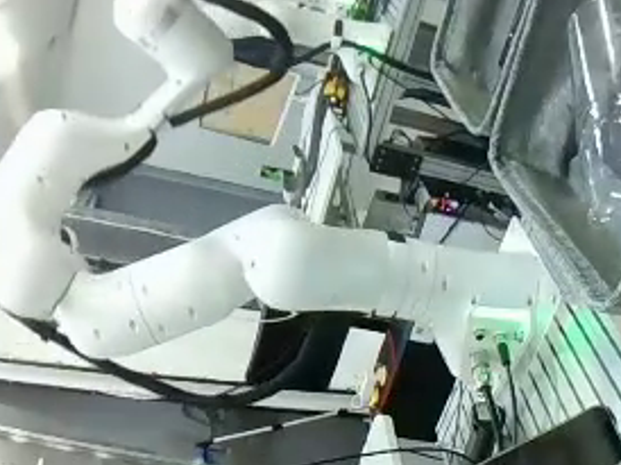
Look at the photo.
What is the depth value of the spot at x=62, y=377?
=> 12.9 feet
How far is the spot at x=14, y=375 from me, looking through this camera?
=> 12.6 feet
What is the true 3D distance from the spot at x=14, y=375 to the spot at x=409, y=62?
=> 8.6 feet
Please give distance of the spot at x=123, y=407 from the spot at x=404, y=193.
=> 7.0 feet
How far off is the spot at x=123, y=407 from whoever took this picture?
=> 13.4 feet
